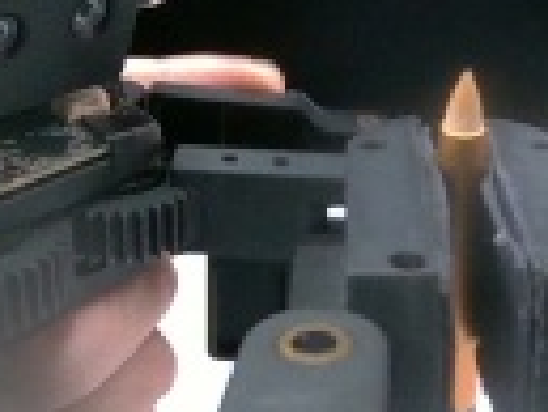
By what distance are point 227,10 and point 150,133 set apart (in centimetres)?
118.6

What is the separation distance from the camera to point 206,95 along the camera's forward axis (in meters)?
0.202

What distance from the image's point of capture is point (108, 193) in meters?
0.184

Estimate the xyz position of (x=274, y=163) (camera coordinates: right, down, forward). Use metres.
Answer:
(0.000, -0.009, 0.183)

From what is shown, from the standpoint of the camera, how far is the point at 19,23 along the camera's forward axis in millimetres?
172

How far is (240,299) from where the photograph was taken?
198 millimetres

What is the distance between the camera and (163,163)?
7.58 inches

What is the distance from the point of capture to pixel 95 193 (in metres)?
0.181

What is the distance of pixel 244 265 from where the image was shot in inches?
7.53

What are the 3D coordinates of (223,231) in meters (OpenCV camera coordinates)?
(-0.009, 0.005, 0.182)

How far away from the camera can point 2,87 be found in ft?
0.587

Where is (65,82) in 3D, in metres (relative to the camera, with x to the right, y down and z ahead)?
(-0.042, -0.025, 0.191)

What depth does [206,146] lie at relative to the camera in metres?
0.202
